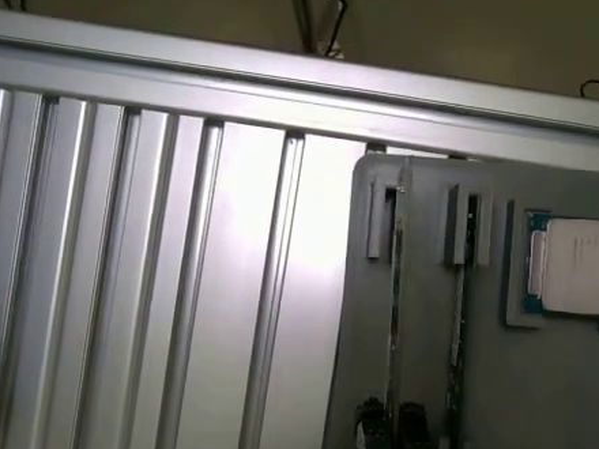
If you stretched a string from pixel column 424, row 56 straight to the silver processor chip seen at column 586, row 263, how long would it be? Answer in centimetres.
Roughly 95.1 centimetres.
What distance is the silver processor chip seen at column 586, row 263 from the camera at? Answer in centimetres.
Roughly 22.5 centimetres.
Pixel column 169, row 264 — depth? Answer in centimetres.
Roughly 26.0 centimetres.
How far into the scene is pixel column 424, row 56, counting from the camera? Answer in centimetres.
Roughly 109.7 centimetres.
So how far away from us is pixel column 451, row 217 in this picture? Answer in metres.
Roughly 0.233 metres.
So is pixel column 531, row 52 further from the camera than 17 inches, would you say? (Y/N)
Y.
